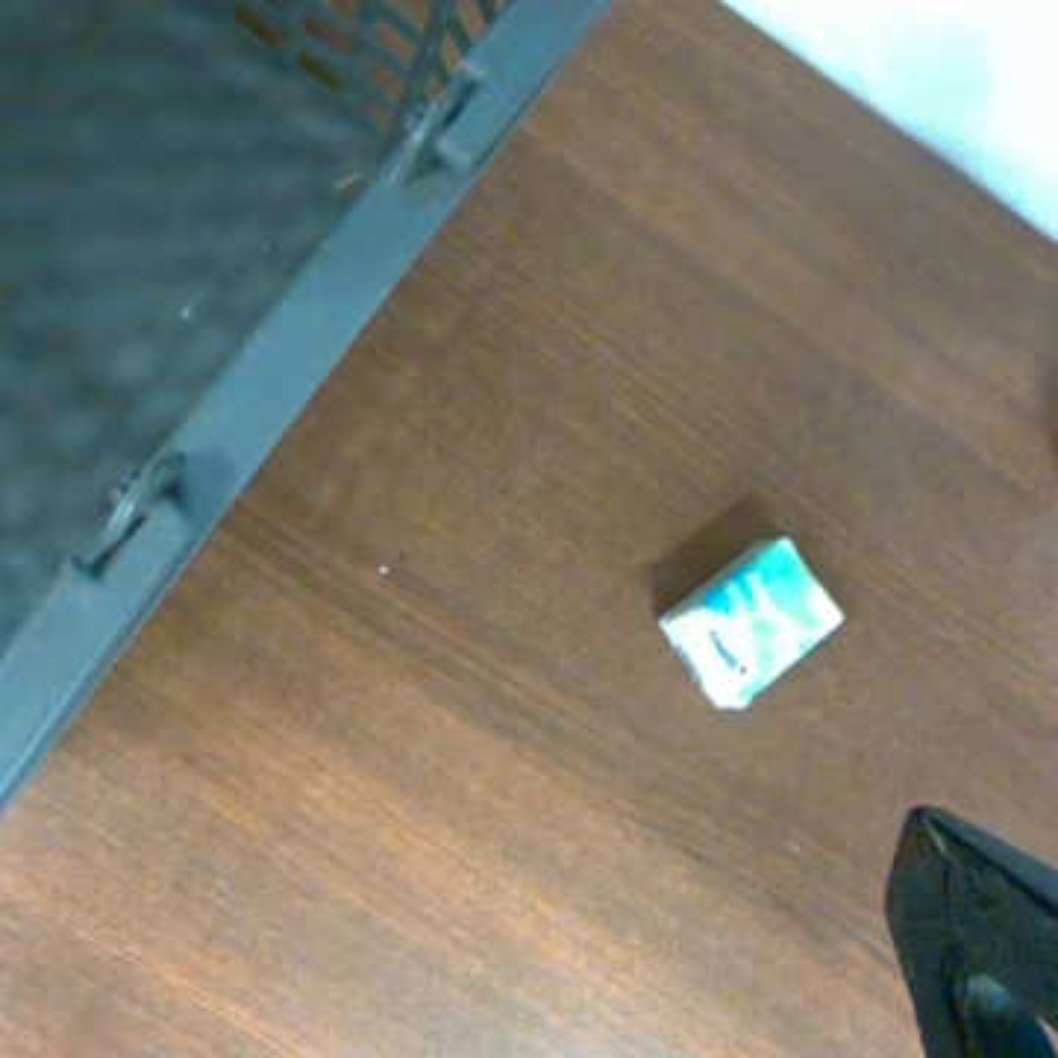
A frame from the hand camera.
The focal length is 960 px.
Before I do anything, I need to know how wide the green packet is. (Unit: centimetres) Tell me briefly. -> Somewhere near 5.3 cm.
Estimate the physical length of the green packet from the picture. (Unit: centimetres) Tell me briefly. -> 7.7 cm.
